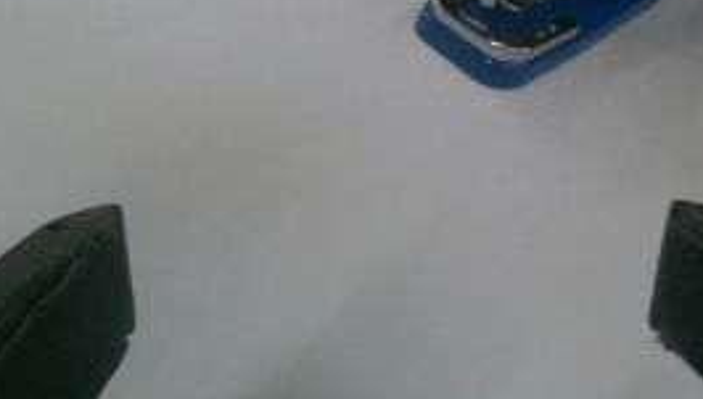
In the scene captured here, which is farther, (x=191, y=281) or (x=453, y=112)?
(x=453, y=112)

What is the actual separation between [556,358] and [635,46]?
173 mm

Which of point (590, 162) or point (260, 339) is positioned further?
point (590, 162)

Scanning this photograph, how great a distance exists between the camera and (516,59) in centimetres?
23.2

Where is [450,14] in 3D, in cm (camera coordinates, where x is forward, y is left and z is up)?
(24.1, -4.1, 7.8)

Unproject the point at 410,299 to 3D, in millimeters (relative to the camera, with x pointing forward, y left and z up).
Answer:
(171, -17, -30)

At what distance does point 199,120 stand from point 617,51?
0.624ft

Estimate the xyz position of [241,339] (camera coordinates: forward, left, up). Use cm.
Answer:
(15.7, 3.0, -3.8)

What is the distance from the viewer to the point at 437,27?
246 millimetres

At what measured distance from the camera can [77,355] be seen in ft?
0.242

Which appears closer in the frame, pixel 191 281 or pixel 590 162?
pixel 191 281

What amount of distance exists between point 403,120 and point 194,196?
0.276ft

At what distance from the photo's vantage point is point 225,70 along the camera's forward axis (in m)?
0.227

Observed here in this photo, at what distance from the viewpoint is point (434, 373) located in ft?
0.517

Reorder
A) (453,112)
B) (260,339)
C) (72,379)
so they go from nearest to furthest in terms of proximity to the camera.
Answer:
(72,379)
(260,339)
(453,112)

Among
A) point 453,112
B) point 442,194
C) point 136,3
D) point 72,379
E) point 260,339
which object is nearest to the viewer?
point 72,379

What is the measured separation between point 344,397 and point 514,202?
3.61 inches

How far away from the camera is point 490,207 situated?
197mm

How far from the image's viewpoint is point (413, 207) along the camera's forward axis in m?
0.193

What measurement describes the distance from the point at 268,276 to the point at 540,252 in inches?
3.46

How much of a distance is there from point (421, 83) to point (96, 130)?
12.6cm

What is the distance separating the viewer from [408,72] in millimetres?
238

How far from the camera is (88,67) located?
0.716 ft
